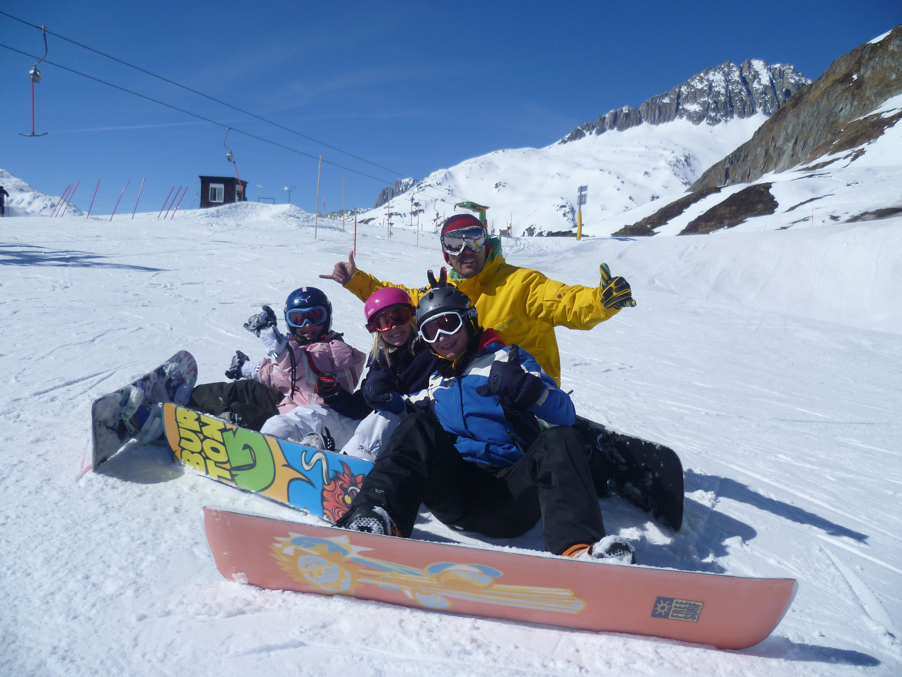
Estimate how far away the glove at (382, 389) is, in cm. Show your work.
Edges: (379, 370), (379, 409)
True span ~ 12.7 cm
Span in the image = 409 - 370 = 39 px
Focal length ~ 730 px
Distance = focal length * true span / span in the image = 730 * 12.7 / 39 = 237.7 cm
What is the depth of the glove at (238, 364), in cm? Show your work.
Edges: (243, 352), (230, 379)
True span ~ 12.5 cm
Span in the image = sqrt((243 - 230)**2 + (379 - 352)**2) = 30 px
Distance = focal length * true span / span in the image = 730 * 12.5 / 30 = 304.2 cm
